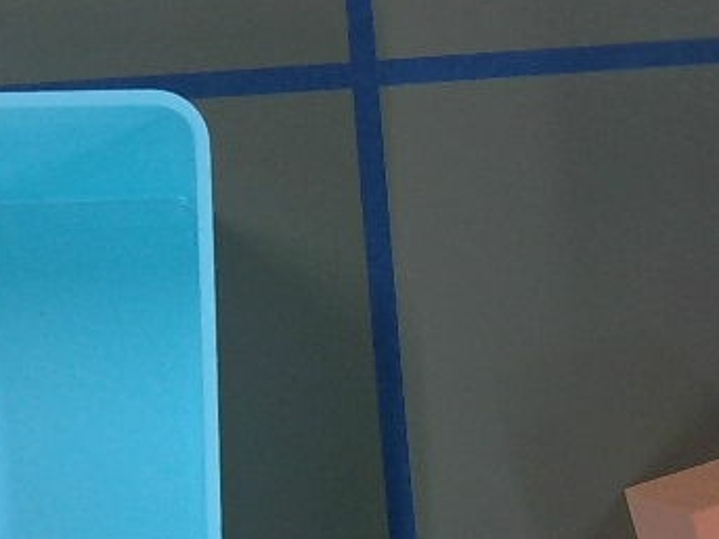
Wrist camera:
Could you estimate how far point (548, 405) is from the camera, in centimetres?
I'd say 37.7 centimetres.
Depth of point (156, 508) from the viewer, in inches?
It's roughly 14.1 inches from the lens.
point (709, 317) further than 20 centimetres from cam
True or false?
True.
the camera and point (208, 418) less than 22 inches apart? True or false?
True.
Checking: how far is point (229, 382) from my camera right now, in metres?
I'd estimate 0.368 metres.
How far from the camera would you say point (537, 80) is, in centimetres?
I'd estimate 38.9 centimetres.
